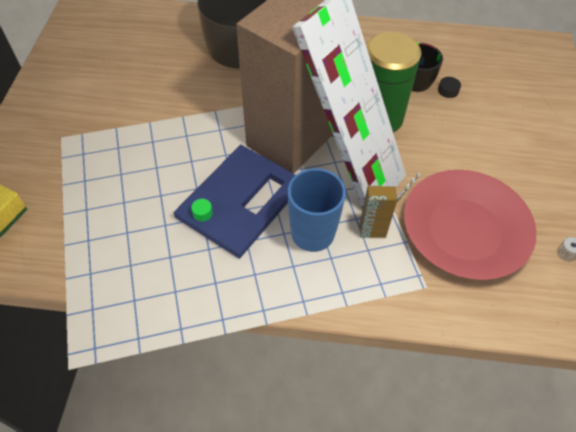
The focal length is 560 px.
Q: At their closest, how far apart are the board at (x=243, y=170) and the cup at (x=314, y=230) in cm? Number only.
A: 2
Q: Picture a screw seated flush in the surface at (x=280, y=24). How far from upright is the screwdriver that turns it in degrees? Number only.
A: 0
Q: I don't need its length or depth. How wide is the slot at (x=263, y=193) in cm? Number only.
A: 2
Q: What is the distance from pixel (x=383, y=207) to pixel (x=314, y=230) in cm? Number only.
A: 8
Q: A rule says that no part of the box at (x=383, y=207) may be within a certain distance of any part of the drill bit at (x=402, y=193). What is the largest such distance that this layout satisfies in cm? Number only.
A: 3
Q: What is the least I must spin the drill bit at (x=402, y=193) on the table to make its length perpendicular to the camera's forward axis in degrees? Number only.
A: 50
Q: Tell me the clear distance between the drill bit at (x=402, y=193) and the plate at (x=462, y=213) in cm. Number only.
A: 2
